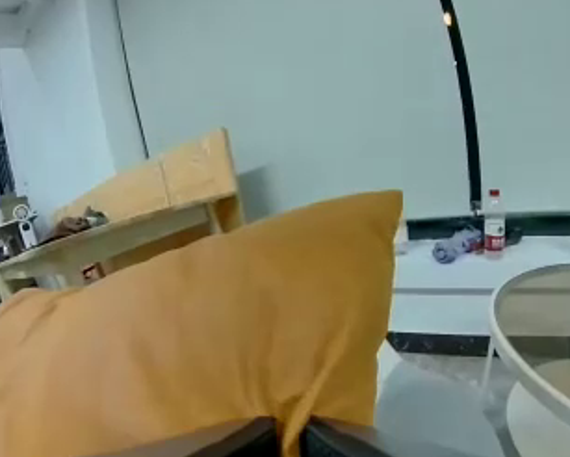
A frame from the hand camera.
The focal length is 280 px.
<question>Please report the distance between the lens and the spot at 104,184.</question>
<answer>154.0cm</answer>
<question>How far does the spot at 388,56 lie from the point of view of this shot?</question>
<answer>98.6cm</answer>
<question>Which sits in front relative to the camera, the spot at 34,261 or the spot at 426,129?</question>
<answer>the spot at 34,261</answer>
